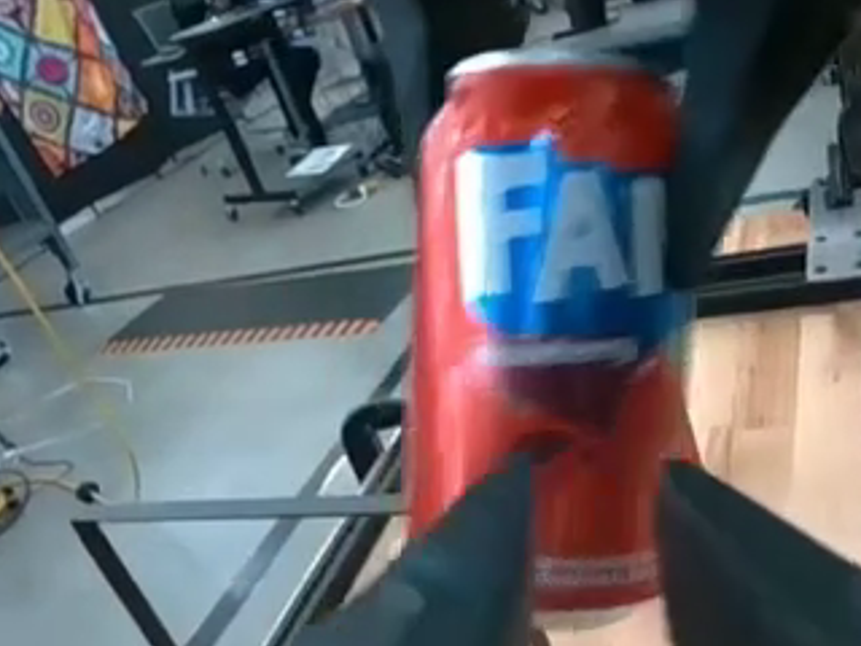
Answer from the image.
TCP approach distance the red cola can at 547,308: 7 centimetres
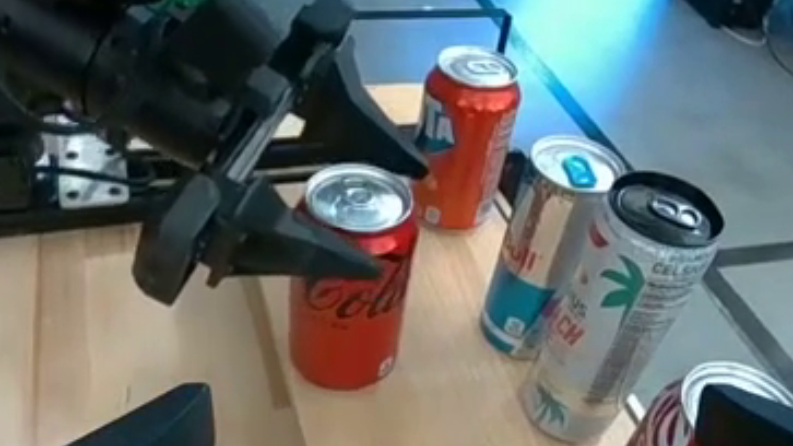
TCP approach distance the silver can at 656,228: 21 centimetres
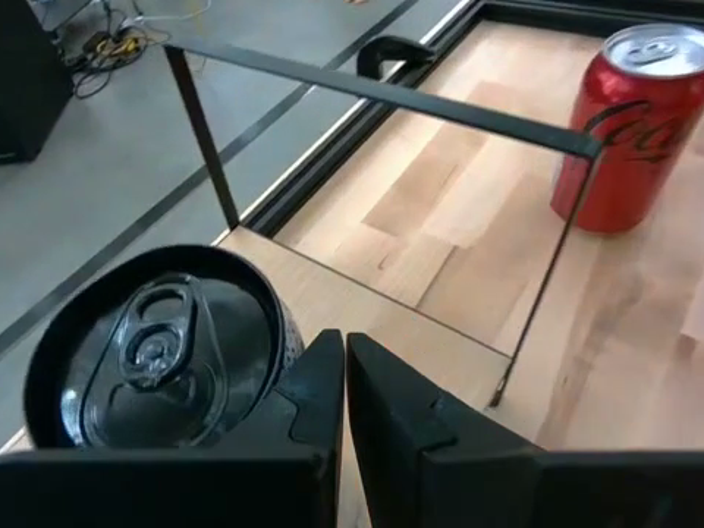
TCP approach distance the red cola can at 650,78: 17 centimetres
